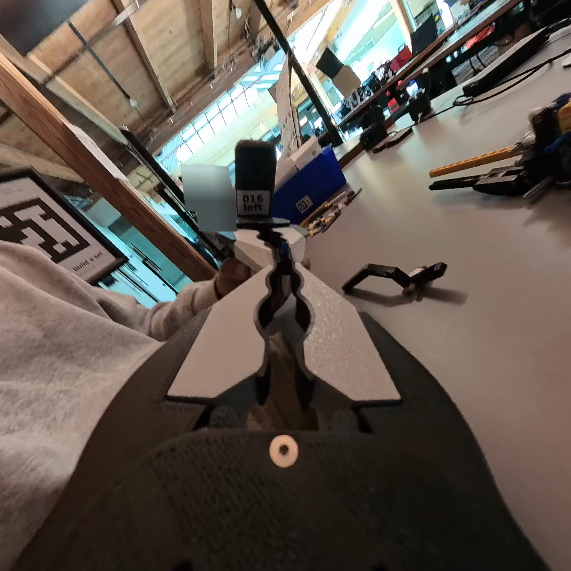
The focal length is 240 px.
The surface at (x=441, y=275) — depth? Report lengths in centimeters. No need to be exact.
17 cm
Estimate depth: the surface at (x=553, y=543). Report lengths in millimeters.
79 mm
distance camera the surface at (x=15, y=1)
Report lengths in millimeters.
1511 mm
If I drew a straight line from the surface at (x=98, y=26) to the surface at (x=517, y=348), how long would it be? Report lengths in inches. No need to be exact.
195 in
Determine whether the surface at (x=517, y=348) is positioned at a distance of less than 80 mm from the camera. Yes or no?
no
